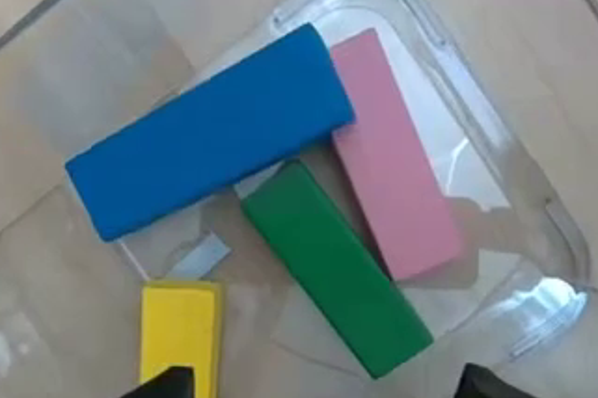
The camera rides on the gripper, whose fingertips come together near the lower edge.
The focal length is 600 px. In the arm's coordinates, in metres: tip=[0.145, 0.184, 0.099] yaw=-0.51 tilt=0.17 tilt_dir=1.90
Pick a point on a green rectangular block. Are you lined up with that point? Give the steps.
Green rectangular block: at (297, 218)
Spot straight below the gripper: (341, 275)
Gap right in the image ≈ -0.015 m
Gap up in the image ≈ 0.019 m
Image right, in the arm's axes = (cos(yaw), sin(yaw)) = (cos(-0.51), sin(-0.51)) = (0.873, -0.488)
Image up, in the arm's axes = (-sin(yaw), cos(yaw)) = (0.488, 0.873)
Move = gap right × image right + gap up × image up = -0.015 × (0.873, -0.488) + 0.019 × (0.488, 0.873) = (-0.004, 0.024) m
Goal = tip + move = (0.145, 0.184) + (-0.004, 0.024) = (0.141, 0.208) m
Length of the move = √((-0.004)² + 0.024²) = 0.024 m
Lined up (within 0.02 m)? 0.024 ≥ 0.02, so no
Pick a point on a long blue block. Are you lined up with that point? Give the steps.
Long blue block: at (267, 106)
Spot straight below the gripper: (341, 275)
Gap right in the image ≈ -0.024 m
Gap up in the image ≈ 0.053 m
Image right, in the arm's axes = (cos(yaw), sin(yaw)) = (cos(-0.51), sin(-0.51)) = (0.873, -0.488)
Image up, in the arm's axes = (-sin(yaw), cos(yaw)) = (0.488, 0.873)
Move = gap right × image right + gap up × image up = -0.024 × (0.873, -0.488) + 0.053 × (0.488, 0.873) = (0.005, 0.058) m
Goal = tip + move = (0.145, 0.184) + (0.005, 0.058) = (0.150, 0.242) m
Length of the move = √(0.005² + 0.058²) = 0.058 m
Lined up (within 0.02 m)? 0.058 ≥ 0.02, so no
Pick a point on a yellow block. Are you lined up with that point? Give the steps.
Yellow block: at (181, 302)
Spot straight below the gripper: (341, 275)
Gap right in the image ≈ -0.052 m
Gap up in the image ≈ -0.009 m
Image right, in the arm's axes = (cos(yaw), sin(yaw)) = (cos(-0.51), sin(-0.51)) = (0.873, -0.488)
Image up, in the arm's axes = (-sin(yaw), cos(yaw)) = (0.488, 0.873)
Move = gap right × image right + gap up × image up = -0.052 × (0.873, -0.488) + (-0.009) × (0.488, 0.873) = (-0.050, 0.018) m
Goal = tip + move = (0.145, 0.184) + (-0.050, 0.018) = (0.095, 0.202) m
Length of the move = √((-0.050)² + 0.018²) = 0.053 m
Lined up (within 0.02 m)? 0.053 ≥ 0.02, so no
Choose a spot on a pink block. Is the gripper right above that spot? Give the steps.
Pink block: at (379, 147)
Spot straight below the gripper: (341, 275)
Gap right in the image ≈ 0.010 m
Gap up in the image ≈ 0.041 m
Image right, in the arm's axes = (cos(yaw), sin(yaw)) = (cos(-0.51), sin(-0.51)) = (0.873, -0.488)
Image up, in the arm's axes = (-sin(yaw), cos(yaw)) = (0.488, 0.873)
Move = gap right × image right + gap up × image up = 0.010 × (0.873, -0.488) + 0.041 × (0.488, 0.873) = (0.029, 0.031) m
Goal = tip + move = (0.145, 0.184) + (0.029, 0.031) = (0.174, 0.215) m
Length of the move = √(0.029² + 0.031²) = 0.042 m
Lined up (within 0.02 m)? 0.042 ≥ 0.02, so no
